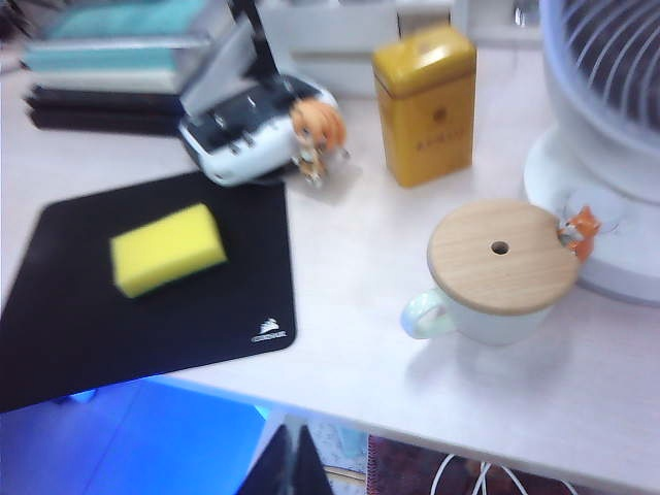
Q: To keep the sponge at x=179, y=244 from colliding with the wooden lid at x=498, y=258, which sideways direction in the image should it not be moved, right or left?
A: right
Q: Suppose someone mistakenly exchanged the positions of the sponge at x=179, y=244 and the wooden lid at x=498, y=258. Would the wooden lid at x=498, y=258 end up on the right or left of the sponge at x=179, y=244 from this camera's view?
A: left
